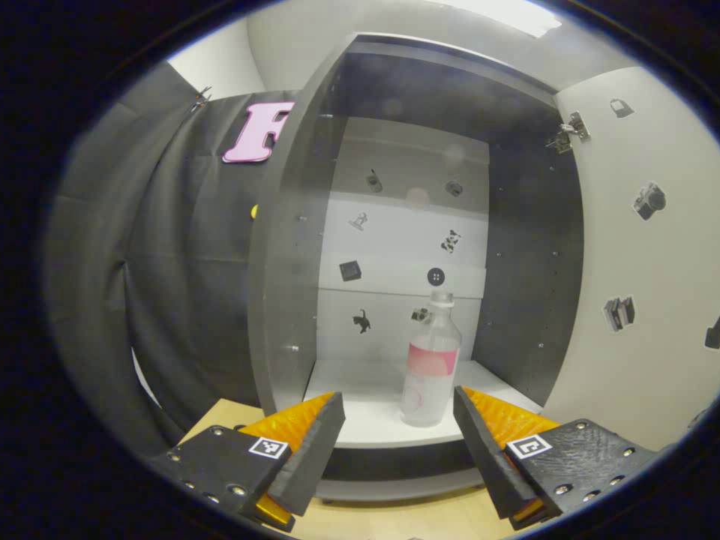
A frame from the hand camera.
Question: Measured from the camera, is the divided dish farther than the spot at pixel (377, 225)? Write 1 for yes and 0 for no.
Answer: I don't see a divided dish.

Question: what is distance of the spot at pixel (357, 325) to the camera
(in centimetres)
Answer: 50.9 centimetres.

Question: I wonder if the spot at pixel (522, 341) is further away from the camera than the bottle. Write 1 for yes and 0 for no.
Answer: 1

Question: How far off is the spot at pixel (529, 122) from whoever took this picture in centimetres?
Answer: 31.3 centimetres.

